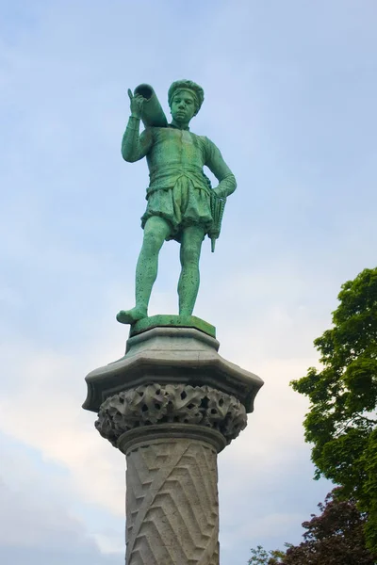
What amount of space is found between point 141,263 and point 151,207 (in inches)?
24.7

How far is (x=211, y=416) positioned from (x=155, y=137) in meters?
3.30

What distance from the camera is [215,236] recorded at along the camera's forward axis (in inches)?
340

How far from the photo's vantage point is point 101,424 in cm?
730

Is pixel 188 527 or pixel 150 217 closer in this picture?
pixel 188 527

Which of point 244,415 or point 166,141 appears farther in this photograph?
point 166,141

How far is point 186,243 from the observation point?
8.36 metres

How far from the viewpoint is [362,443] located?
21047 millimetres

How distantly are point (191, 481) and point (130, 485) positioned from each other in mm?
535

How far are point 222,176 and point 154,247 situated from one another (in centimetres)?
145

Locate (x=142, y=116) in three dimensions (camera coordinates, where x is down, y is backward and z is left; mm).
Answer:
(-1767, -8703, 486)

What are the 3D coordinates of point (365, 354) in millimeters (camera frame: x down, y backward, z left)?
(1960, -22266, -4803)

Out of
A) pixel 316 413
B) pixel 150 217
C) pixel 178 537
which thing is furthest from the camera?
pixel 316 413

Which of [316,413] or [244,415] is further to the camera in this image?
[316,413]

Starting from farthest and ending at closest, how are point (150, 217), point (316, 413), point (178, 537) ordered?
point (316, 413) > point (150, 217) > point (178, 537)

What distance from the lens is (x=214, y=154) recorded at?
29.9ft

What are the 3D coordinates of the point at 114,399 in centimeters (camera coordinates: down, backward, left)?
(102, -714, 64)

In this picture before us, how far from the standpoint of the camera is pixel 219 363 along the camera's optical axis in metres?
7.07

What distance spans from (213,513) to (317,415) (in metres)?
16.5

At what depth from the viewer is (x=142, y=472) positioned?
22.5 ft

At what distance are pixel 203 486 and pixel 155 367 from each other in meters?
1.06

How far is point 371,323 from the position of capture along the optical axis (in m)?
23.4

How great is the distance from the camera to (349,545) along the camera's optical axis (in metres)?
25.7
